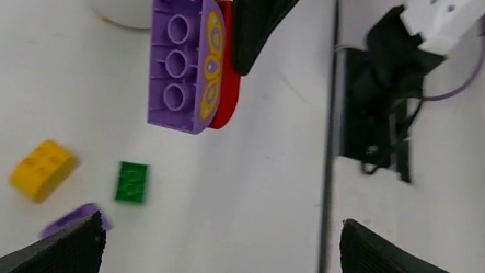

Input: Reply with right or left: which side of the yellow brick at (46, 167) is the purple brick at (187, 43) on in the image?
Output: right
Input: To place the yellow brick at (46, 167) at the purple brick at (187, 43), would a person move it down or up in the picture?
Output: up
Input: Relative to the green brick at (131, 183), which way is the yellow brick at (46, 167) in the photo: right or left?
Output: left
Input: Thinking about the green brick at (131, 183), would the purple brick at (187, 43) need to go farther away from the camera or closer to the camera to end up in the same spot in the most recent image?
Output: farther
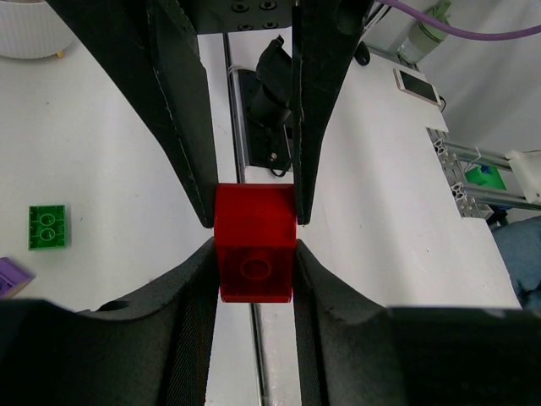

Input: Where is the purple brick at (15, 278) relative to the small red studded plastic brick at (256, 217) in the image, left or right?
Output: left
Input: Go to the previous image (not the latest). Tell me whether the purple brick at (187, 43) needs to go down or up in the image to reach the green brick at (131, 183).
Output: down
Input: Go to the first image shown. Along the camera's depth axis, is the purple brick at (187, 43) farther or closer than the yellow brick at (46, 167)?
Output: closer
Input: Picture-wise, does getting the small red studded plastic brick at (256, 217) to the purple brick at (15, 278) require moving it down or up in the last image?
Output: down
